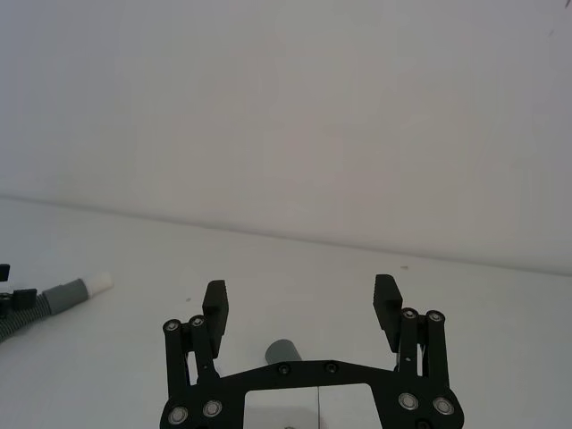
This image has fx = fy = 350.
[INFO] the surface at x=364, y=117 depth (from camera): 0.437 m
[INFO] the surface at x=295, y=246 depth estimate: 0.472 m
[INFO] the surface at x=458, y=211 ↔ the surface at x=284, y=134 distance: 0.254 m
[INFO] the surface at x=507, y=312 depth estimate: 0.387 m
